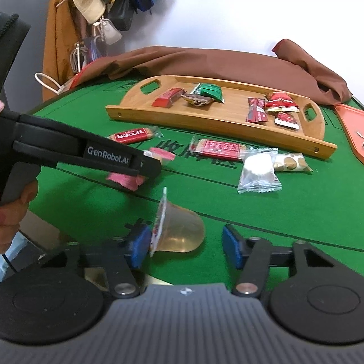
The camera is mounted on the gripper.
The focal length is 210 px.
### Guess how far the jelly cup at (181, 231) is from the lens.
The depth is 13.2 cm.

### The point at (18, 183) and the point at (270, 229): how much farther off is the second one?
Depth difference is 7.3 cm.

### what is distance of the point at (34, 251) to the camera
I'd estimate 14.3 cm.

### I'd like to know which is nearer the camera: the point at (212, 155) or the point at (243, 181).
That's the point at (243, 181).

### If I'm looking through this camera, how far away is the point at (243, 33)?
About 81.8 cm from the camera.

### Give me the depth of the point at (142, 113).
Around 32.3 cm.

